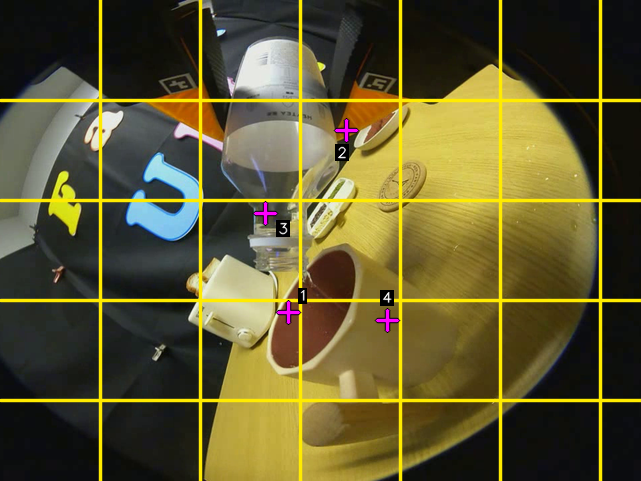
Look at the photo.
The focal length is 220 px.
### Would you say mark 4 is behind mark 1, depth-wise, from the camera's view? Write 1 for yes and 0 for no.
0

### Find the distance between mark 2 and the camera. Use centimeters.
12.0

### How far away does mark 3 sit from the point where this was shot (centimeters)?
10.0

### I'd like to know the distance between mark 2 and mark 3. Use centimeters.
7.9

